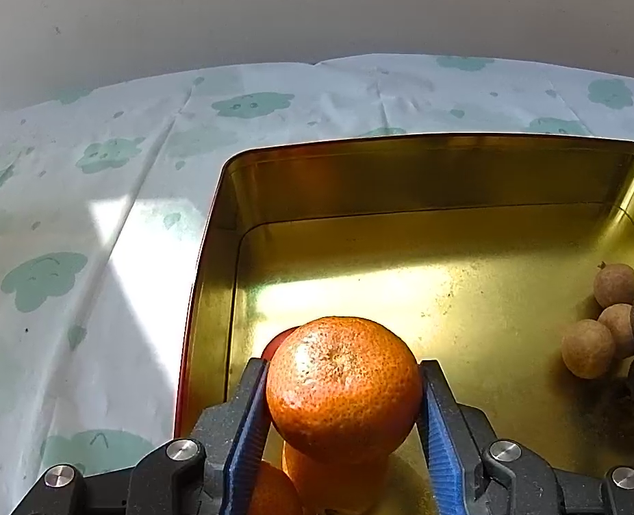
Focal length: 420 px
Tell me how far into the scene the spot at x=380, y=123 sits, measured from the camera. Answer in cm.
29.2 centimetres.
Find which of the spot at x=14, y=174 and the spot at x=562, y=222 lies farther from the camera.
The spot at x=14, y=174.
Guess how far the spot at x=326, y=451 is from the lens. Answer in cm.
9.3 centimetres.
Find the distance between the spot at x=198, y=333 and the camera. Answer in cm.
13.6 centimetres.
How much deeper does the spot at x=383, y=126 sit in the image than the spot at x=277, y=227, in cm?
6.2 centimetres.
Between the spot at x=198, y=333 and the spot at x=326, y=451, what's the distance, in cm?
6.3 centimetres.
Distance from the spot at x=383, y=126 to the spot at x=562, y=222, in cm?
14.1 centimetres.
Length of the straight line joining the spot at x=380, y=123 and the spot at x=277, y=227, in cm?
12.3 centimetres.
